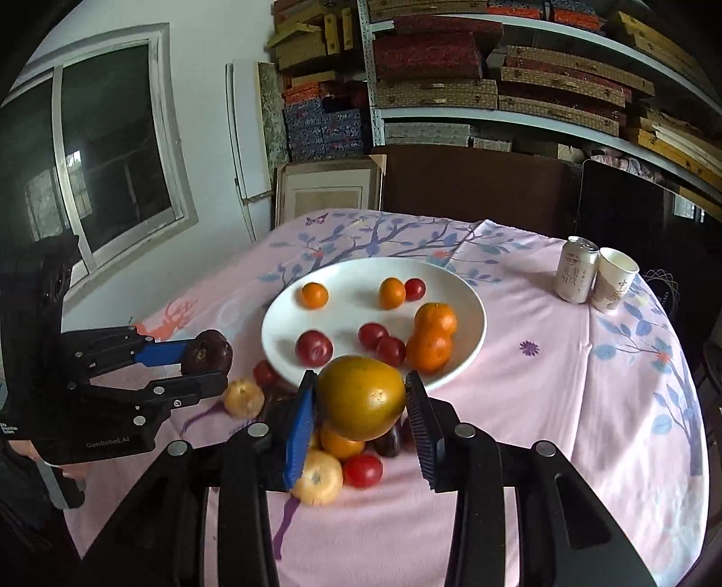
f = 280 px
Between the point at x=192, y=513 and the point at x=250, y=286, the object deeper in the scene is the point at x=250, y=286.
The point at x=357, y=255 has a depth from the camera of 49.8 cm.
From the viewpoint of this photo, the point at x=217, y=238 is 129.0 cm away.
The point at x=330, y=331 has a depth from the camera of 33.5 cm.
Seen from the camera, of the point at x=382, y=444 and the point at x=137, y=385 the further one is the point at x=137, y=385.
